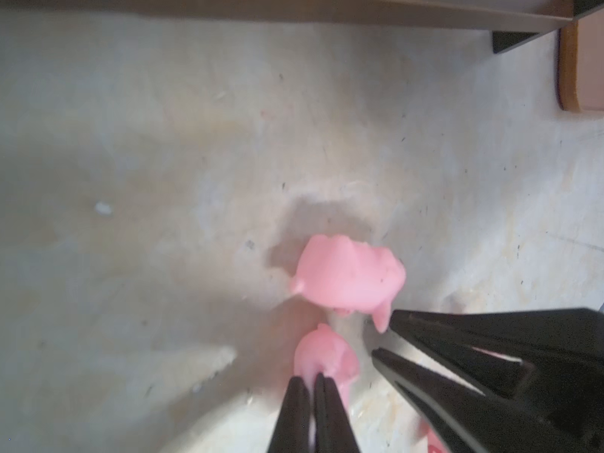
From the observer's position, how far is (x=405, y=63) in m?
0.136

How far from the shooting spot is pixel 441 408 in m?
0.092

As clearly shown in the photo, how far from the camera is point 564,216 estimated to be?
0.981ft

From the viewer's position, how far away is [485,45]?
17.8cm

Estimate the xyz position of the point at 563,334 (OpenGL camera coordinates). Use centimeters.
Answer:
(9.1, -3.5, -8.6)

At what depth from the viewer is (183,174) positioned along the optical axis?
0.270 ft

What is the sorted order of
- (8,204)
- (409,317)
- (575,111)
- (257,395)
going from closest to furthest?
1. (8,204)
2. (257,395)
3. (409,317)
4. (575,111)

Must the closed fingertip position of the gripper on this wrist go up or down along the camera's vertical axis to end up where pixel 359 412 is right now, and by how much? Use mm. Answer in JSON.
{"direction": "down", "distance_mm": 40}

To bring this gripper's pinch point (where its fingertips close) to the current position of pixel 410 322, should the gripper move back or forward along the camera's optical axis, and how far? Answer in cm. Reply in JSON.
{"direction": "forward", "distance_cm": 3.1}

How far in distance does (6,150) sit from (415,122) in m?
0.161

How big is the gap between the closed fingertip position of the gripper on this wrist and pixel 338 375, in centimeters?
1.4

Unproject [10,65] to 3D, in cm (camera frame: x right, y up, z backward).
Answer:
(-6.9, 3.6, -6.2)

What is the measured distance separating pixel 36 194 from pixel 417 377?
5.56 inches

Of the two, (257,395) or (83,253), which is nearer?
(83,253)

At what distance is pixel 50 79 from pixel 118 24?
23 millimetres

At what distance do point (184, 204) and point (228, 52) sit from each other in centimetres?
5.0

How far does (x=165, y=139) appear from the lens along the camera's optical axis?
0.079 meters

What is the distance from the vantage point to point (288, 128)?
0.331 feet

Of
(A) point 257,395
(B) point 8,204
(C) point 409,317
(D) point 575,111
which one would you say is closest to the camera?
(B) point 8,204

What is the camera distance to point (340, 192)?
0.384 feet

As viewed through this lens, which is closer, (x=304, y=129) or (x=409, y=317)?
(x=304, y=129)

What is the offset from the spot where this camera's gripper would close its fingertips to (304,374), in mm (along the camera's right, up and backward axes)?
(1, -1, -5)

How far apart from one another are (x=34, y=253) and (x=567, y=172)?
44.2 centimetres

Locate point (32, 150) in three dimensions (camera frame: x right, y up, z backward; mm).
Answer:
(-67, 18, -64)

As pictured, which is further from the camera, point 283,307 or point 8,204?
point 283,307

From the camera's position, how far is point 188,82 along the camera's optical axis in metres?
0.082
